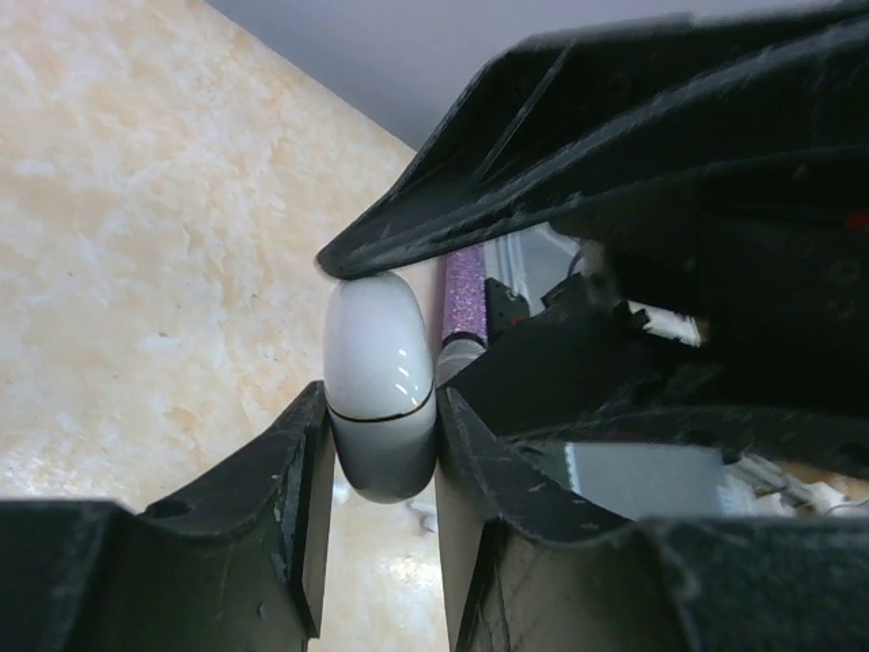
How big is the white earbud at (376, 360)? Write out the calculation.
Physical size ≈ 4.8 cm
Edges: (371, 277), (387, 502)
Size in pixels = √((387 − 371)² + (502 − 277)²) = 226 px
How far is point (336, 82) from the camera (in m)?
0.711
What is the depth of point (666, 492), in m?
0.716
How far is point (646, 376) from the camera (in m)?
0.154
